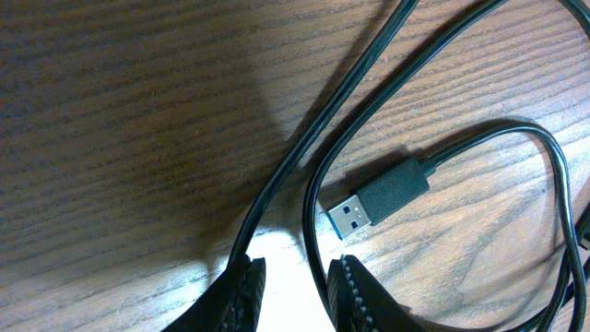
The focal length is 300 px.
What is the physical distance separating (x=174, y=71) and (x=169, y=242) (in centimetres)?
5.3

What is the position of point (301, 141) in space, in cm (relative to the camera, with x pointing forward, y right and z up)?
(10.0, 0.1, 0.8)

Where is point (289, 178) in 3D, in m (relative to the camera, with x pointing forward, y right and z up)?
(0.104, -0.003, -0.004)

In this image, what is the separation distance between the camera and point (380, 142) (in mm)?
112

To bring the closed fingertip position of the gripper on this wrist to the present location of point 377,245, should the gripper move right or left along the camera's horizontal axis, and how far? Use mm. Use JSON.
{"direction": "right", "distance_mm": 34}

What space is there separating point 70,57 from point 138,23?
19mm

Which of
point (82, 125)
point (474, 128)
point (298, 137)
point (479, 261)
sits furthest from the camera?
point (479, 261)

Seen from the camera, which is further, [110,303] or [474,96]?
[474,96]

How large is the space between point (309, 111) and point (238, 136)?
0.082 ft

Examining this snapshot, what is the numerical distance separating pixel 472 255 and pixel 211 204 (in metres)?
0.127

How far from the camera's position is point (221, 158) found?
3.73 inches

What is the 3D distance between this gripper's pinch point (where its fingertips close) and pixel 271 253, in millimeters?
17

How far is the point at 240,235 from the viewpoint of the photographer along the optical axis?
101 millimetres

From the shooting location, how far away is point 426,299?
0.468 feet

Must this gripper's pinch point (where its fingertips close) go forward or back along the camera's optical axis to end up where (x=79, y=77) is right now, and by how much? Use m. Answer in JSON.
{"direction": "back", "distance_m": 0.018}

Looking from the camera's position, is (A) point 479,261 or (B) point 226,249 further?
(A) point 479,261

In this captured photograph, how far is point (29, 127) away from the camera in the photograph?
0.077 m

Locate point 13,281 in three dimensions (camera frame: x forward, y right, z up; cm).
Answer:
(8.6, -8.2, -3.3)

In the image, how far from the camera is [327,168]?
105mm

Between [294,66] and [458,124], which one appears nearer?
[294,66]

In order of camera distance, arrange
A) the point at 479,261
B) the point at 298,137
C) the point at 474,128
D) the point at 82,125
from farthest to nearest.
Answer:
1. the point at 479,261
2. the point at 474,128
3. the point at 298,137
4. the point at 82,125

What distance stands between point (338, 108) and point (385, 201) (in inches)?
1.52

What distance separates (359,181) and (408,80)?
0.041m

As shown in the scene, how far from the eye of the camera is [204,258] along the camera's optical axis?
10.2cm

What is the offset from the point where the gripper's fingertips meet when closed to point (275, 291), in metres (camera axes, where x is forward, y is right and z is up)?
(0.019, -0.008, -0.014)

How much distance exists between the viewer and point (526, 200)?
5.77 inches

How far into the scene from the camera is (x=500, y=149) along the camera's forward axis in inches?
5.19
